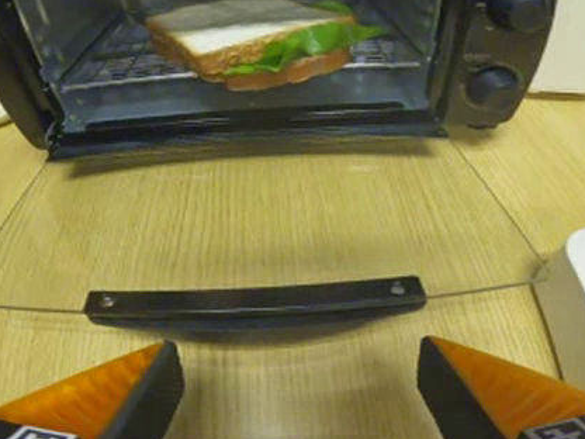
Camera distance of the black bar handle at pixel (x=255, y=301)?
22.1 centimeters
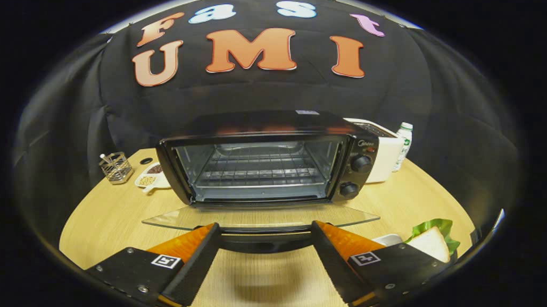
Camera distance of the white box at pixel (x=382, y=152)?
35.9 centimeters
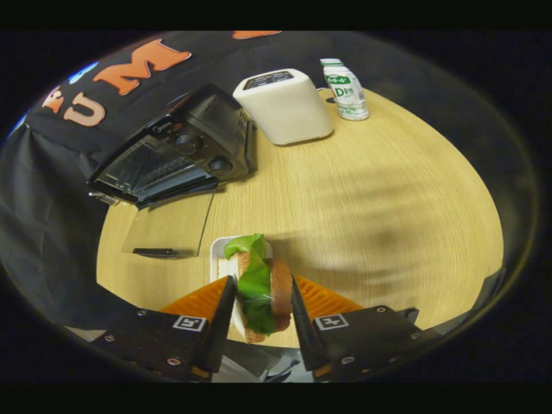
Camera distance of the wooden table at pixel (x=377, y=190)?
24.7 centimeters
